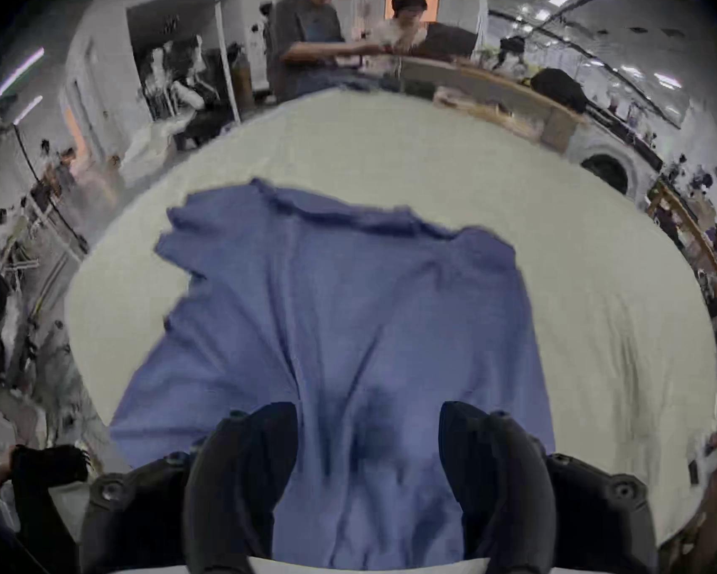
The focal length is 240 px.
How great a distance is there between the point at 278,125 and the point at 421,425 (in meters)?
0.614

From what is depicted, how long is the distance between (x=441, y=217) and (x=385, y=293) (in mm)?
141

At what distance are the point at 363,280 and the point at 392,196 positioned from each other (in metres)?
0.143

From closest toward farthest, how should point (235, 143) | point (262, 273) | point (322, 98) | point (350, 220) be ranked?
point (262, 273), point (350, 220), point (235, 143), point (322, 98)

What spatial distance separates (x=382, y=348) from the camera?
0.180 m

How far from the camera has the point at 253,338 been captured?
17.6 centimetres

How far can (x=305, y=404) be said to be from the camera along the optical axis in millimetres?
151

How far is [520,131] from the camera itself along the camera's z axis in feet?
3.055

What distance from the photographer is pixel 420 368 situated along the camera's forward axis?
0.172 metres

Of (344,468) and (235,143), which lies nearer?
(344,468)

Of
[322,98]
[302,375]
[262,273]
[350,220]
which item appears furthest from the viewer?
[322,98]

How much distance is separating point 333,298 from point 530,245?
267 mm

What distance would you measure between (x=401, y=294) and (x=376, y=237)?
0.071 metres

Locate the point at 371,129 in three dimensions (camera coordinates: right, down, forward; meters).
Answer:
(0.026, -0.334, 0.438)

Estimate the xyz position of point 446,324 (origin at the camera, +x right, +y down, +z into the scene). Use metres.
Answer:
(0.075, 0.032, 0.193)

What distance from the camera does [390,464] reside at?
0.418ft

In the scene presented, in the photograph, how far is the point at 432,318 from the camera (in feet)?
0.643

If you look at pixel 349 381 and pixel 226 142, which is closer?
pixel 349 381

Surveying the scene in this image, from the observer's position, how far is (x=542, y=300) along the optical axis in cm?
21.7

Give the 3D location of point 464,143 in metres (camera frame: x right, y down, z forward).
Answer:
(0.236, -0.329, 0.445)

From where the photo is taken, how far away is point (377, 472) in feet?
0.409

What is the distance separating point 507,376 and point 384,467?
0.123 meters

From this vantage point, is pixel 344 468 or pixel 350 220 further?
pixel 350 220
